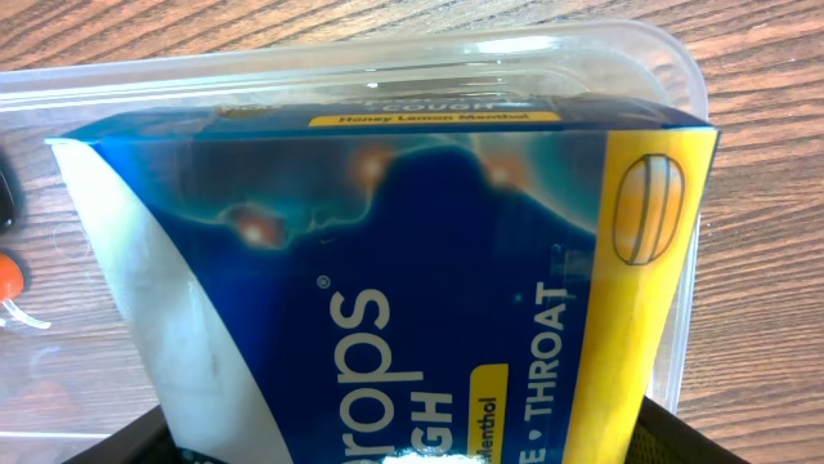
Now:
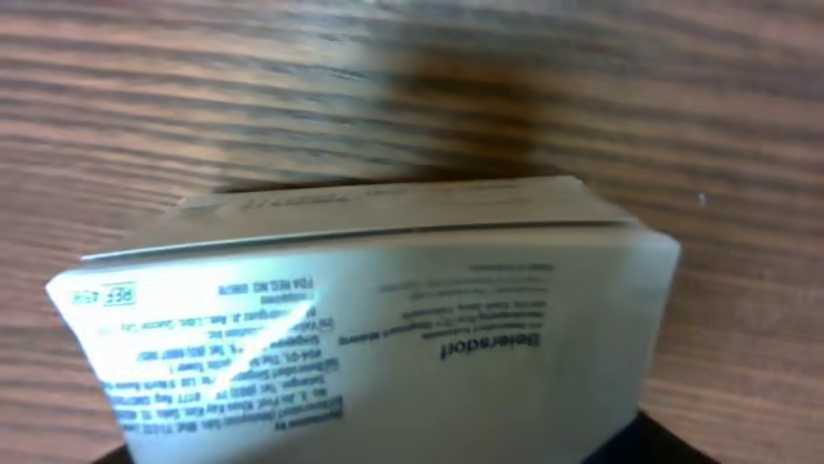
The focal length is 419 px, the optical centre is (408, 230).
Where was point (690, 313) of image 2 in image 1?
out of view
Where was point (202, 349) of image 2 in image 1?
out of view
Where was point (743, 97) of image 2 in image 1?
out of view
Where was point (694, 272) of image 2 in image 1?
out of view
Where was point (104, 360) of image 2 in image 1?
out of view
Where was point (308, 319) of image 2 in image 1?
out of view
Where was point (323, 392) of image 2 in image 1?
out of view
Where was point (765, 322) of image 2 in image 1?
out of view
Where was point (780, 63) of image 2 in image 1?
out of view
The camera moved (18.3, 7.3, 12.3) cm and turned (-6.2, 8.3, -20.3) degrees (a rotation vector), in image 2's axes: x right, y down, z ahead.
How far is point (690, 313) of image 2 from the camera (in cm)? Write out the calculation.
Same point in image 1: out of view, so can't triangulate
Depth ≈ 9.3 cm
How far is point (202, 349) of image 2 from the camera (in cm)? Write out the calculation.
Same point in image 1: out of view, so can't triangulate
Depth ≈ 5.6 cm
